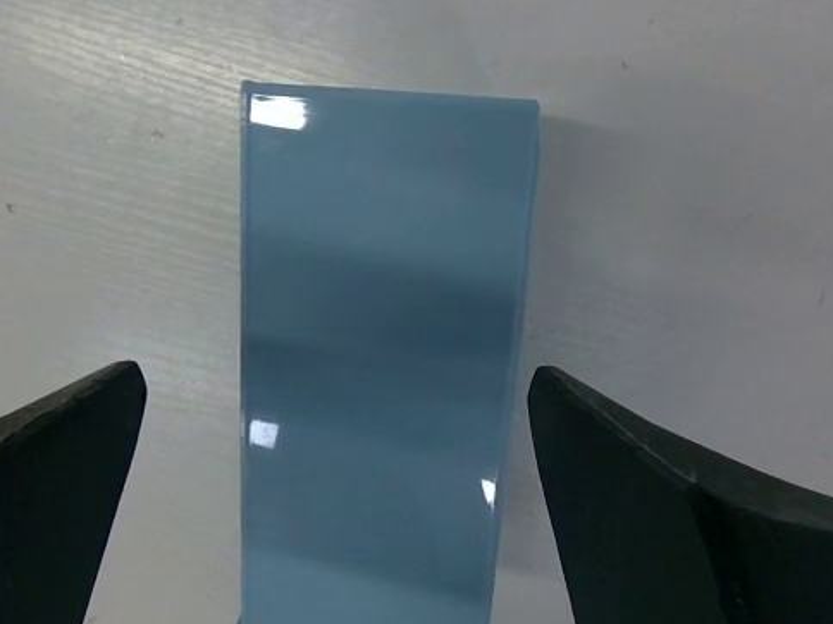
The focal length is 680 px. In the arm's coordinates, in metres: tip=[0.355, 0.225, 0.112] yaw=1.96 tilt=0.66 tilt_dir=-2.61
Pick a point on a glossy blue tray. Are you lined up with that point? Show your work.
Glossy blue tray: at (379, 385)
Where the gripper would land if it went straight down: (348, 349)
Error right in the picture ~ 0.008 m
Error up in the picture ~ -0.010 m
Picture right, in the arm's axes = (cos(yaw), sin(yaw)) = (cos(1.96), sin(1.96)) = (-0.379, 0.925)
Picture up, in the arm's axes = (-sin(yaw), cos(yaw)) = (-0.925, -0.379)
Move = error right * picture right + error up * picture up = 0.008 * (-0.379, 0.925) + (-0.010) * (-0.925, -0.379) = (0.006, 0.011) m
Target = tip + move = (0.355, 0.225) + (0.006, 0.011) = (0.361, 0.236) m
Distance to move = sqrt(0.006**2 + 0.011**2) = 0.013 m
Lined up (within 0.02 m)? 0.013 < 0.02, so yes
